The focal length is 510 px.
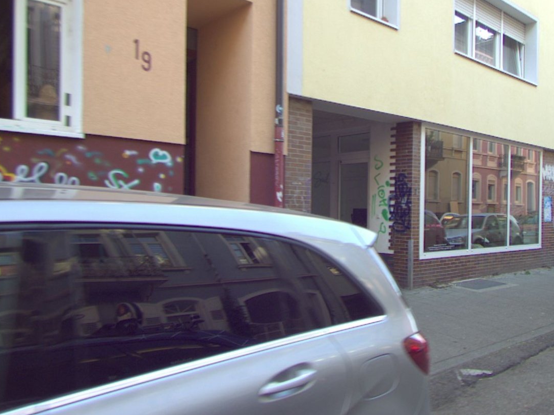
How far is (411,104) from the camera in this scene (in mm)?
8277

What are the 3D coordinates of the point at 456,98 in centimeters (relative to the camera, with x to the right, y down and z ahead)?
(328, -192, 912)

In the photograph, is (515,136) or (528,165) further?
(528,165)

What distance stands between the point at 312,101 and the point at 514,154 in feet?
25.4

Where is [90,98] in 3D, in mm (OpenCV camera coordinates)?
(-1806, -1029, 5007)

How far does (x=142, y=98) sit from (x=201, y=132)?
1.83 meters

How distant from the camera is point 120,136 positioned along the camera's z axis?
519cm

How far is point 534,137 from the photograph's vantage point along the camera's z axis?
11.2 metres

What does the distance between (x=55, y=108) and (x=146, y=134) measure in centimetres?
92

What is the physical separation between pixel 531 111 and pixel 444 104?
137 inches

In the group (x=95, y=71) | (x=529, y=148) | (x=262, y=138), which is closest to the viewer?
(x=95, y=71)

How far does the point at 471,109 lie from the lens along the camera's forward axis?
9415mm

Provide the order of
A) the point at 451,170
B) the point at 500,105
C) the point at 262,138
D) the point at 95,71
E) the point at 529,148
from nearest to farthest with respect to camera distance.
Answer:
the point at 95,71, the point at 262,138, the point at 500,105, the point at 529,148, the point at 451,170

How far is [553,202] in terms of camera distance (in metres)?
12.2

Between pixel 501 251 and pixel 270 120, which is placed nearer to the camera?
pixel 270 120

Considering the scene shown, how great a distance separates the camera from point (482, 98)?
972 cm

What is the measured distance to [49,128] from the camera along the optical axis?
490 cm

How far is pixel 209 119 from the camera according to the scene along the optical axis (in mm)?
6983

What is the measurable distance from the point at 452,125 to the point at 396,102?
6.18ft

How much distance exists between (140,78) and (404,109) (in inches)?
175

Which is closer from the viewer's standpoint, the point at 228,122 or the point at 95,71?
the point at 95,71

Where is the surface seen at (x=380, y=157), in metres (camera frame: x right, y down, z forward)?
(1.89, -0.88, 9.18)

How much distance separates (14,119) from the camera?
16.1 ft
